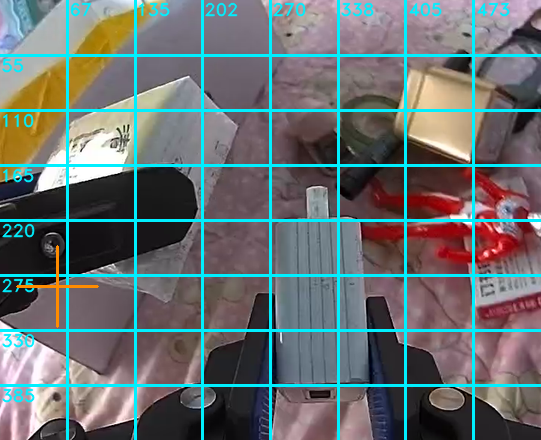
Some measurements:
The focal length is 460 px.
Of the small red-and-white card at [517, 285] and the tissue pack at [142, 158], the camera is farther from the small red-and-white card.
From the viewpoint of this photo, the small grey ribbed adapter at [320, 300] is 4.1 inches away.
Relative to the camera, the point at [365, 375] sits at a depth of 3.8 inches.
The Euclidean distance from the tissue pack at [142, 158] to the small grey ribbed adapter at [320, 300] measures 2.2 inches.
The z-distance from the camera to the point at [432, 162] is 10.4 inches.
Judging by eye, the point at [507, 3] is 12.6 inches from the camera.
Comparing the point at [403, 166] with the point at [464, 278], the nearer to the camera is the point at [464, 278].
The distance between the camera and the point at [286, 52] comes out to 15.8 inches.
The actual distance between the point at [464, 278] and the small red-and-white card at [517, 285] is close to 1.3 inches.
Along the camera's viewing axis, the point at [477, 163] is 8.8 inches out.
